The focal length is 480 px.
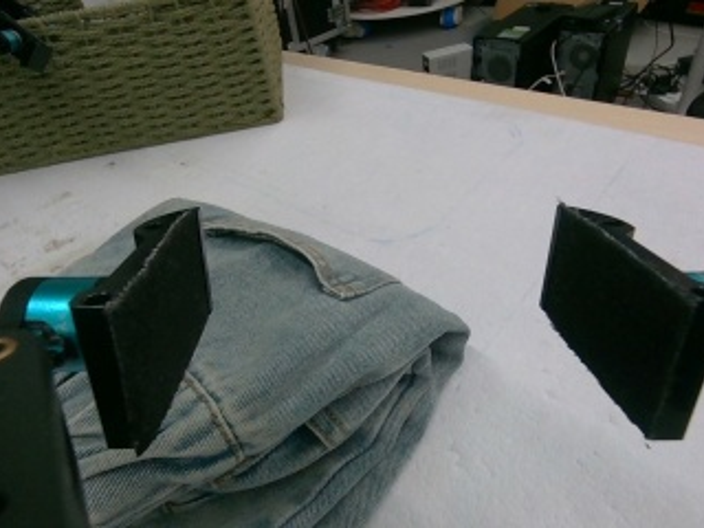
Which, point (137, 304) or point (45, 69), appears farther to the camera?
point (45, 69)

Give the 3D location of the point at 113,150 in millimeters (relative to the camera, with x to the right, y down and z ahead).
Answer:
(-224, -106, 440)

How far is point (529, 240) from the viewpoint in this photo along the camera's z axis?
10.93 inches

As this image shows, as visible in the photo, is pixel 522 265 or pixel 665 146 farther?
pixel 665 146

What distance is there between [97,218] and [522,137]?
1.078ft

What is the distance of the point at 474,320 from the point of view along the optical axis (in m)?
0.239

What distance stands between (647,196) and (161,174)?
35.8cm

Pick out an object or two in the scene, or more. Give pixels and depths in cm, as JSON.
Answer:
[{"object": "jeans", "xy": [291, 339], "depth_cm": 16.5}, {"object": "basket", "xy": [115, 75], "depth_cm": 40.0}]

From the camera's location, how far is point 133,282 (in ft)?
0.247

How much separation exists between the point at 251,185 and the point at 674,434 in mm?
325

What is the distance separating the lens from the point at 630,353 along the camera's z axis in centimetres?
8.5

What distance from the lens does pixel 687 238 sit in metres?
0.263

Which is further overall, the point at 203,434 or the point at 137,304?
the point at 203,434

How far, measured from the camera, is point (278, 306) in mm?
183

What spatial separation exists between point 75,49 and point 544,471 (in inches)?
17.35

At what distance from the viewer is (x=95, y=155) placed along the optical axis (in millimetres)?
439

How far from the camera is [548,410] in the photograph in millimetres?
198

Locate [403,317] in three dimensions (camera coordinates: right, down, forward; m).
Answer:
(0.019, 0.020, 0.180)
